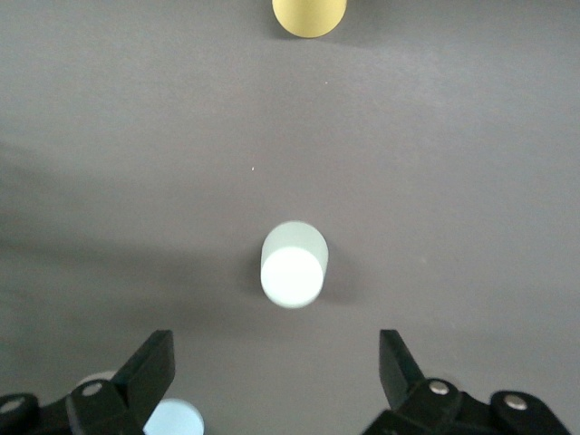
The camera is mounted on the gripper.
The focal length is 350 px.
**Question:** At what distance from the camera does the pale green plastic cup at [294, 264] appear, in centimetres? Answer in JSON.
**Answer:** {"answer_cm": 31}

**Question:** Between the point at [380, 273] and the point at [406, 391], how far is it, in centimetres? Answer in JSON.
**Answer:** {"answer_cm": 29}

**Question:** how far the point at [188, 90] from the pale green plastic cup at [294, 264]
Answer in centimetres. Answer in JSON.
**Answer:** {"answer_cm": 22}

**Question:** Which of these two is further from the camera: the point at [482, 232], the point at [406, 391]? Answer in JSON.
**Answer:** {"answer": "point at [482, 232]"}

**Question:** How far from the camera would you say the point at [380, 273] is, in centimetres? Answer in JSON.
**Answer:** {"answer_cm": 40}

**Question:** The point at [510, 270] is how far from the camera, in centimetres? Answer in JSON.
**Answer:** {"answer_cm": 39}

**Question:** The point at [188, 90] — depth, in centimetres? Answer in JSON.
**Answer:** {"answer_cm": 37}

